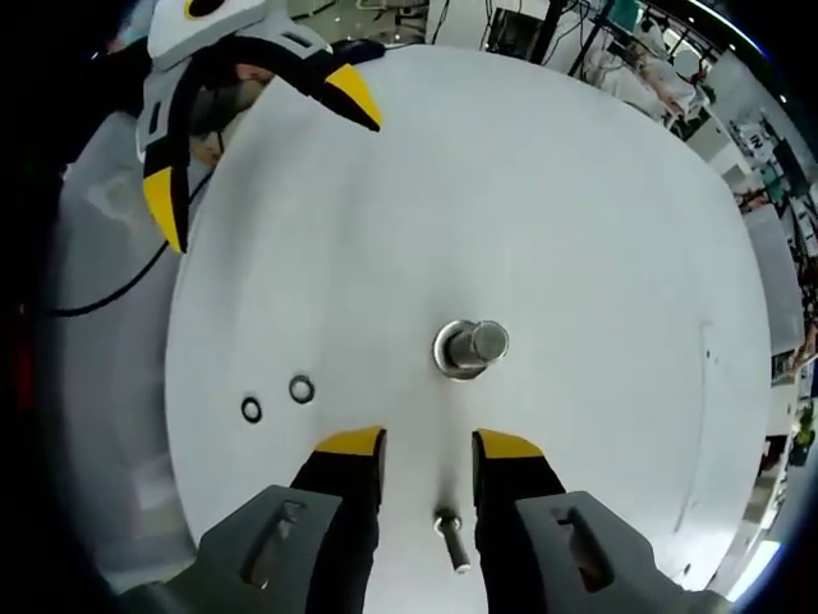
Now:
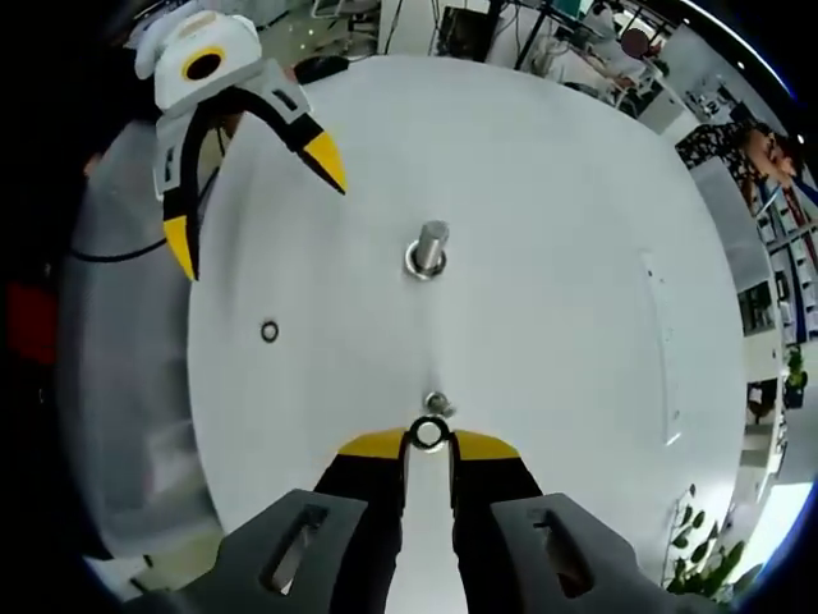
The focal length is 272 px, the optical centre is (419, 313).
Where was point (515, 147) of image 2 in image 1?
[589, 180]
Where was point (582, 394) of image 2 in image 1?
[610, 503]
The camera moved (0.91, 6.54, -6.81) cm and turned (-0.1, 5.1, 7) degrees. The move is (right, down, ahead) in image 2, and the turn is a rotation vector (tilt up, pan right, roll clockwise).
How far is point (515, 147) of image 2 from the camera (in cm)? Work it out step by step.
Same point in image 1: (589, 180)
Lens distortion: too large to triangulate
Estimated depth ~ 29.9 cm
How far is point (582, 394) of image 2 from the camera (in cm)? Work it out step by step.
Same point in image 1: (610, 503)
Lens distortion: too large to triangulate
Estimated depth ~ 23.5 cm
